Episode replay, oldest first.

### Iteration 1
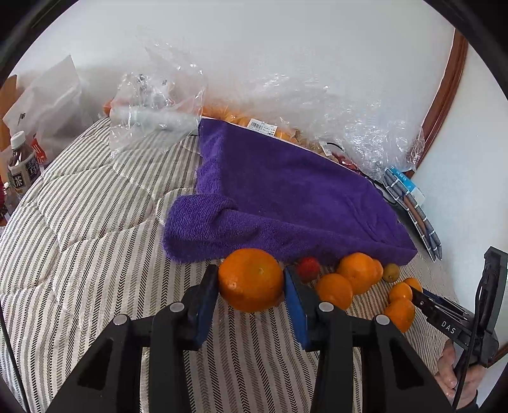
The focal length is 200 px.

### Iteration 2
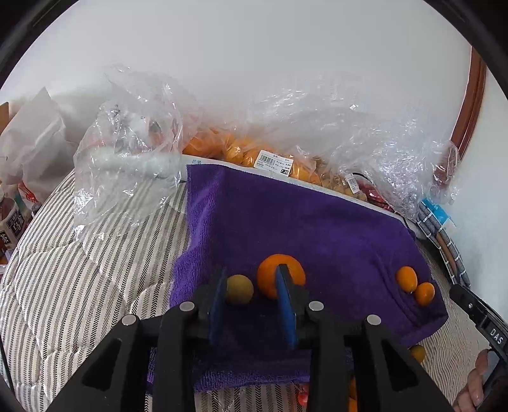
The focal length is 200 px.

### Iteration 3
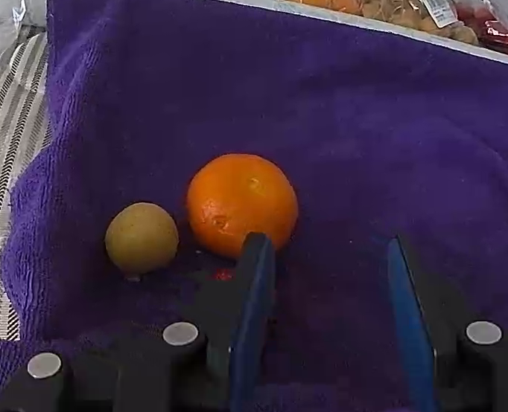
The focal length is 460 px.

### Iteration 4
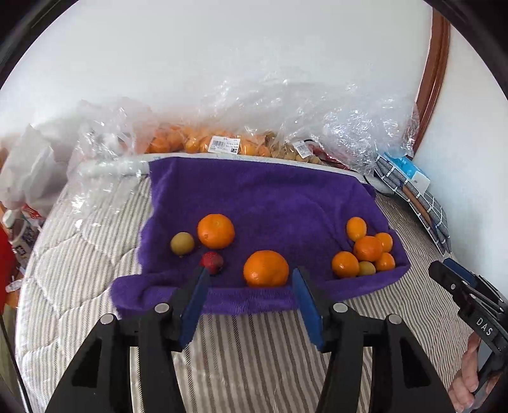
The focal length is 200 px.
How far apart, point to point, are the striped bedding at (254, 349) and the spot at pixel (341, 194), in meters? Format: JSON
{"answer_m": 0.273}
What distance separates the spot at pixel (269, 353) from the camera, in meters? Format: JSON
{"answer_m": 0.150}
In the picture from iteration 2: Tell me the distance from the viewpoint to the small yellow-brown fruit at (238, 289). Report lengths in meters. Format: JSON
{"answer_m": 0.134}
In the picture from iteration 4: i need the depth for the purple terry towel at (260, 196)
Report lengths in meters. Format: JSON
{"answer_m": 0.284}
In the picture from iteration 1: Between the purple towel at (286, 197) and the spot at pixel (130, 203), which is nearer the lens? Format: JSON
{"answer": "spot at pixel (130, 203)"}
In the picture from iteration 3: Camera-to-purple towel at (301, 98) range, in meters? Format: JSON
{"answer_m": 0.240}
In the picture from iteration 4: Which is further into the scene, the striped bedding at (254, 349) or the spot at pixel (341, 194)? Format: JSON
{"answer": "spot at pixel (341, 194)"}
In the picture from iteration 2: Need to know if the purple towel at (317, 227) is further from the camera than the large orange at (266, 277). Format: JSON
{"answer": true}
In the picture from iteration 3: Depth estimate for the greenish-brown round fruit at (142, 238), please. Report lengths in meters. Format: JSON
{"answer_m": 0.149}
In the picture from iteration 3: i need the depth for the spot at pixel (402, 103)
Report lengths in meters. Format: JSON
{"answer_m": 0.258}
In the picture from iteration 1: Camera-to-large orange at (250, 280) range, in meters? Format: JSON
{"answer_m": 0.101}
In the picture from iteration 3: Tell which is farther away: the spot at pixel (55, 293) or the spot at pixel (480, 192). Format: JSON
{"answer": "spot at pixel (480, 192)"}
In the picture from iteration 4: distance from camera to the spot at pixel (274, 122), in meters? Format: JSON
{"answer_m": 0.374}
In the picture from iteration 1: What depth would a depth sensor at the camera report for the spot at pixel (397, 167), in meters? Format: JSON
{"answer_m": 0.373}
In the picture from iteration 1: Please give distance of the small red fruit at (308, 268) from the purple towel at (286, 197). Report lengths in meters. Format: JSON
{"answer_m": 0.113}
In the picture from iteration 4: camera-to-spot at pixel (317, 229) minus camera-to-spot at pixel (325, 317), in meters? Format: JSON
{"answer_m": 0.189}
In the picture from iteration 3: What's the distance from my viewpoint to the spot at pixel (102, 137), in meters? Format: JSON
{"answer_m": 0.165}
